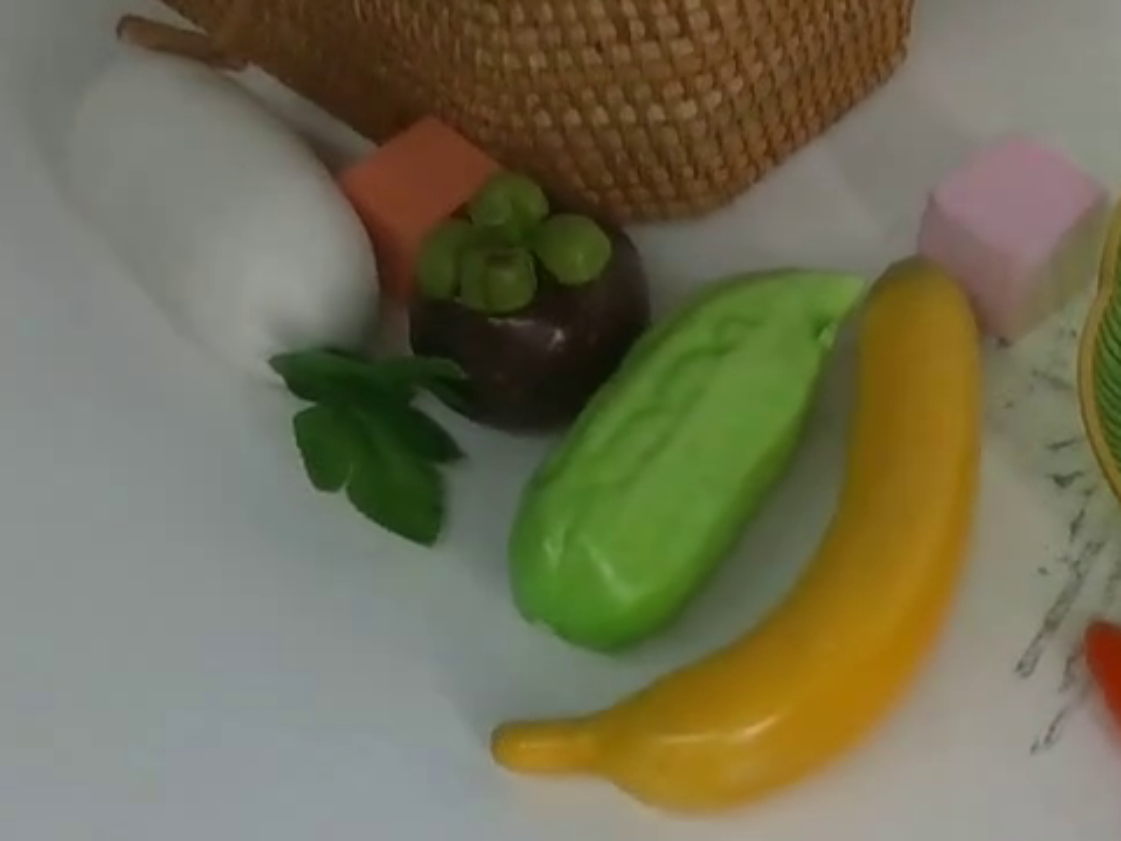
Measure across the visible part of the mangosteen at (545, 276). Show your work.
Physical span ~ 5.1 cm
Opposite edges: (463, 372), (594, 220)
Span in pixels = sqrt((594 - 463)**2 + (372 - 220)**2) = 201 px
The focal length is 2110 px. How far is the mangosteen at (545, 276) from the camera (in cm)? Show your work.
Depth = focal length * physical span / span in pixels = 2110 * 5.1 / 201 = 53.5 cm
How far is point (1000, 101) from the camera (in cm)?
62.9
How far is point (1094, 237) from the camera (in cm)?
56.1
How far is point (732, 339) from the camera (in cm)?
52.2
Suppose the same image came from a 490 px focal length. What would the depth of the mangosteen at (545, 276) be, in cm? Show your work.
Depth = focal length * physical span / span in pixels = 490 * 5.1 / 201 = 12.4 cm
